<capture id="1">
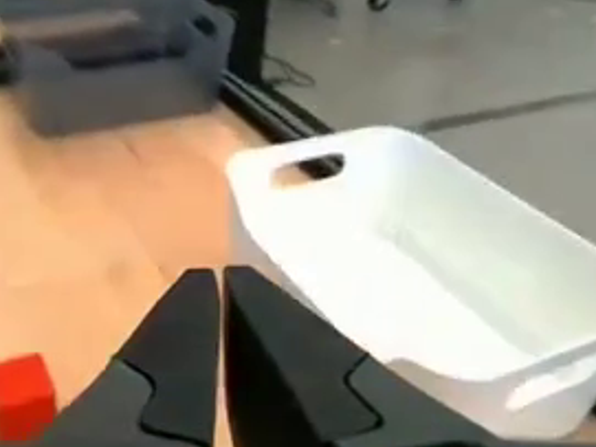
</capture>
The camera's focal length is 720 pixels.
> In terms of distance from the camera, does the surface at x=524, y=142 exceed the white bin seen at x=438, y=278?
yes
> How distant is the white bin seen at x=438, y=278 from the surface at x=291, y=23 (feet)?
The surface at x=291, y=23 and the white bin seen at x=438, y=278 sit about 10.8 ft from each other.
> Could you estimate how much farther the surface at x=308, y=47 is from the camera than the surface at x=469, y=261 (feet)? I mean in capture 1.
Taking the surface at x=469, y=261 as the reference, the surface at x=308, y=47 is farther away by 9.4 ft.
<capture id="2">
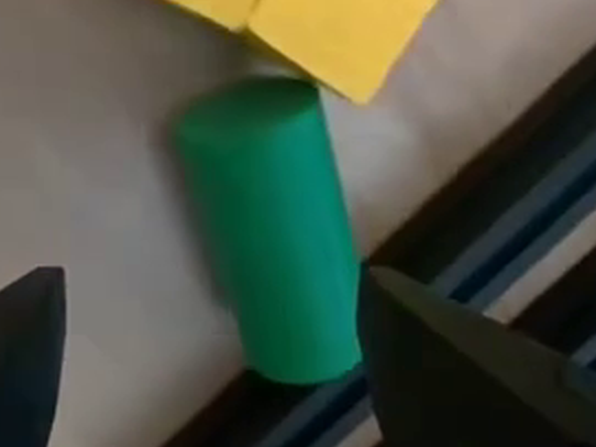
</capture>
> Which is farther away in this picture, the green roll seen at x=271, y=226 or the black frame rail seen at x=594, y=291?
Checking the green roll seen at x=271, y=226 against the black frame rail seen at x=594, y=291, the farther from the camera turns out to be the black frame rail.
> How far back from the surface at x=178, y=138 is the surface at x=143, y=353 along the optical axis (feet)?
With the surface at x=178, y=138 set to zero depth, the surface at x=143, y=353 sits at 0.1 ft.
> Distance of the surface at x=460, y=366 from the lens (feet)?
The estimated depth of the surface at x=460, y=366 from the camera is 0.3 ft.
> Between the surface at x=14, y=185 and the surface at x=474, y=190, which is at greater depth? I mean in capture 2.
Between the surface at x=14, y=185 and the surface at x=474, y=190, the greater distance from the camera belongs to the surface at x=474, y=190.
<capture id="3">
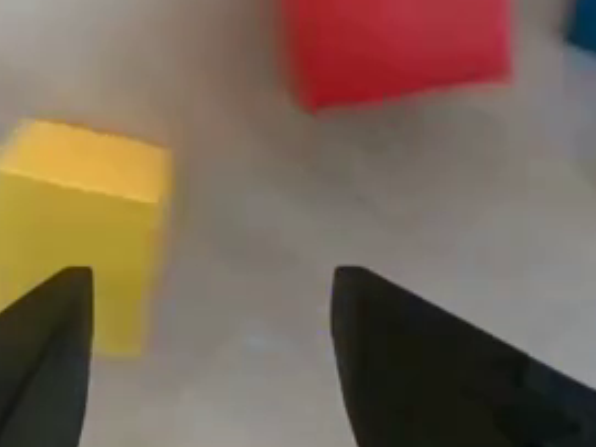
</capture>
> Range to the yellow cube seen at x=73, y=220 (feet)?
The distance from the camera to the yellow cube seen at x=73, y=220 is 0.4 ft.
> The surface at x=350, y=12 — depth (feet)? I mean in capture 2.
In camera coordinates, the surface at x=350, y=12 has a depth of 0.4 ft.
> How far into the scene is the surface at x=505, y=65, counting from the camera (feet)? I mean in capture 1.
The z-distance from the camera to the surface at x=505, y=65 is 11.0 ft.
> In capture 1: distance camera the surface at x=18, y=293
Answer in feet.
Looking through the camera, the surface at x=18, y=293 is about 1.4 ft away.
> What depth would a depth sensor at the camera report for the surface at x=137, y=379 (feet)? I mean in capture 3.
The depth of the surface at x=137, y=379 is 0.5 ft.
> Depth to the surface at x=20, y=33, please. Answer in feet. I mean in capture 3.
Looking through the camera, the surface at x=20, y=33 is about 0.4 ft away.
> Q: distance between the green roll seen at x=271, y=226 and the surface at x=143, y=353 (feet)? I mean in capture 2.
Measured in 3D, the distance from the green roll seen at x=271, y=226 to the surface at x=143, y=353 is 0.2 ft.
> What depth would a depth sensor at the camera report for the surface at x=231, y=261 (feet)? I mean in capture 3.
From the lens, the surface at x=231, y=261 is about 0.5 ft away.
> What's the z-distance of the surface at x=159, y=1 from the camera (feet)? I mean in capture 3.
Relative to the camera, the surface at x=159, y=1 sits at a depth of 0.4 ft.
